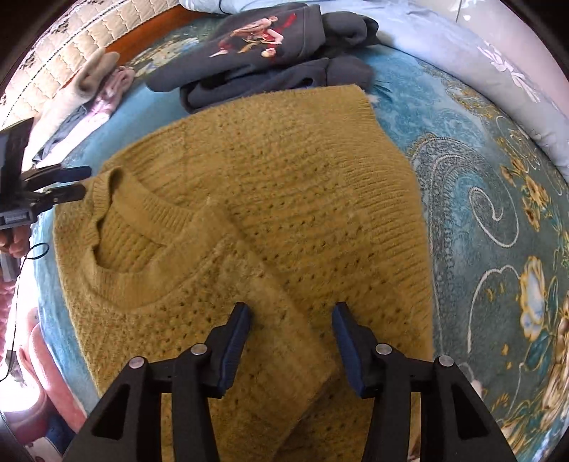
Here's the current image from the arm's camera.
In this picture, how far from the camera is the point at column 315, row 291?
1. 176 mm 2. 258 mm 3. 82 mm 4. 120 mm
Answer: 4. 120 mm
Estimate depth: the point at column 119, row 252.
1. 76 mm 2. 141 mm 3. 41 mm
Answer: 2. 141 mm
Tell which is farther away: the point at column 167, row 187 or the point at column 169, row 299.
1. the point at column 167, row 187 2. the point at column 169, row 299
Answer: 1. the point at column 167, row 187
